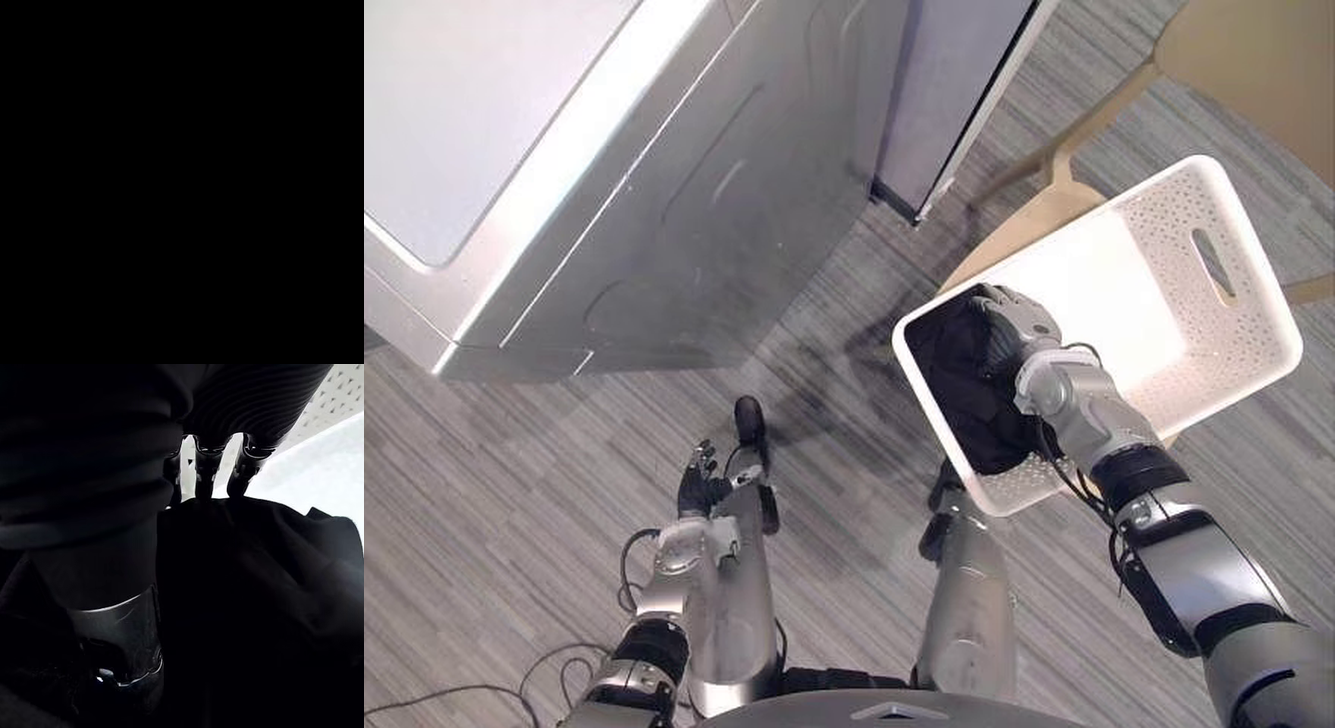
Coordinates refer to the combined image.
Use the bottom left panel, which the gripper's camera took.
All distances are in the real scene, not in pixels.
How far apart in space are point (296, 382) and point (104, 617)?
91mm

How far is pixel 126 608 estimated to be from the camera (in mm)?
65

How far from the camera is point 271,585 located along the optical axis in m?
0.120

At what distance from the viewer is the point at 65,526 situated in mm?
50

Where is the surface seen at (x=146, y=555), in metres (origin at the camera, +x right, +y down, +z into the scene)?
(-0.010, 0.003, 0.064)

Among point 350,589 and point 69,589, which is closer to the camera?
point 69,589

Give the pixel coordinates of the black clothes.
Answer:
[274,613]

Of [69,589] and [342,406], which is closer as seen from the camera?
[69,589]

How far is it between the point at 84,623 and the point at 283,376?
93 millimetres

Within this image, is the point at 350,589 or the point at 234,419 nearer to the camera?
the point at 234,419

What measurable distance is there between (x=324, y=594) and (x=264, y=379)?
0.096m

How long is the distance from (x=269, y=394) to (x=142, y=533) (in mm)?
60

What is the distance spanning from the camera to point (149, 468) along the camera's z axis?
5.6 cm

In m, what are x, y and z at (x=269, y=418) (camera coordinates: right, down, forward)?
(0.032, -0.046, 0.087)

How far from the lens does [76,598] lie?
6.1 cm

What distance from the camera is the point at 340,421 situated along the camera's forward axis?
0.998 feet

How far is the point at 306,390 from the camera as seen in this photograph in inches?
3.05

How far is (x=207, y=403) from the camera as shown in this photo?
77 mm
